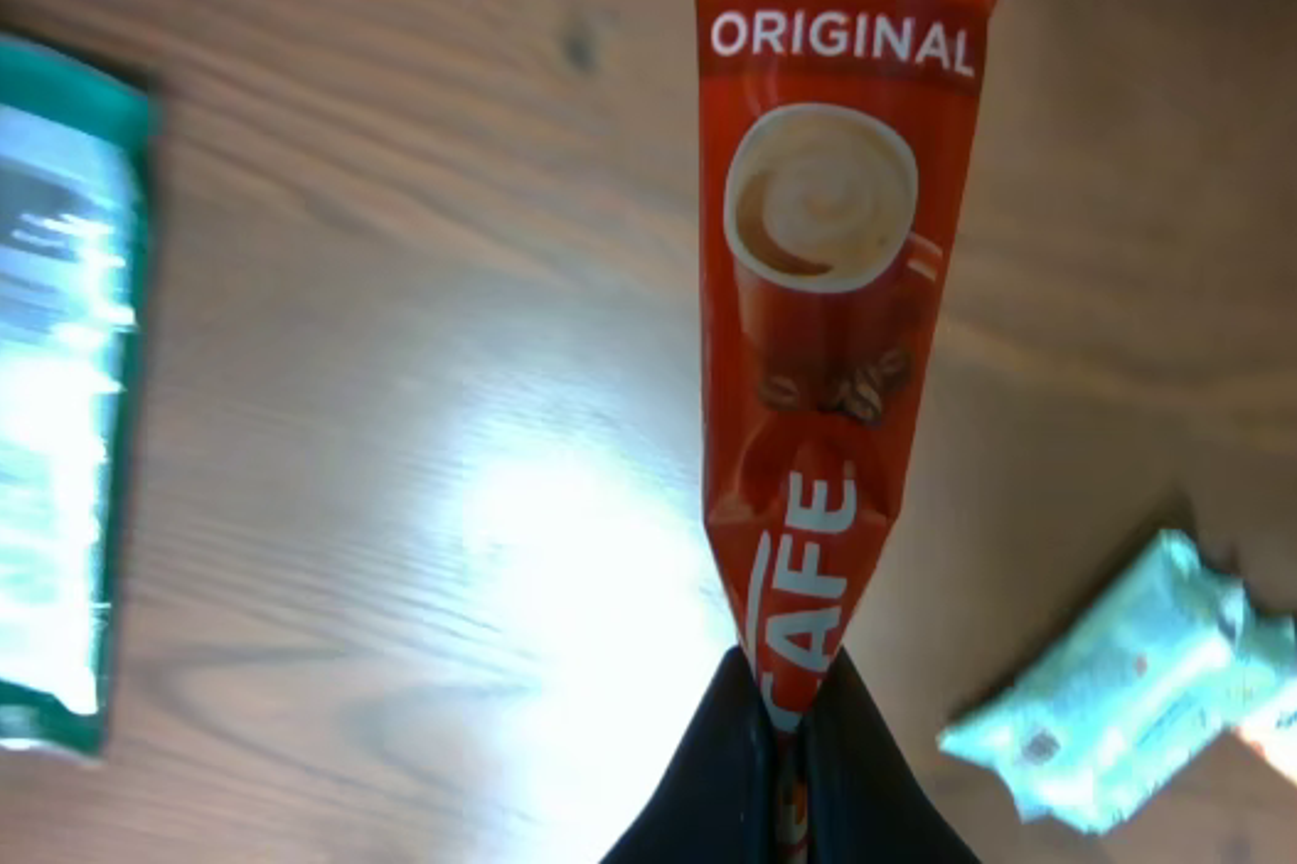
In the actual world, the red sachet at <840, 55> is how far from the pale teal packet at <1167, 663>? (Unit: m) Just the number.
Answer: 0.319
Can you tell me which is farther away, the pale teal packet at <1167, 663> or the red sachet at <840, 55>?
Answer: pale teal packet
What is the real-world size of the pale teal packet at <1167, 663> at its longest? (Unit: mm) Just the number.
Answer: 129
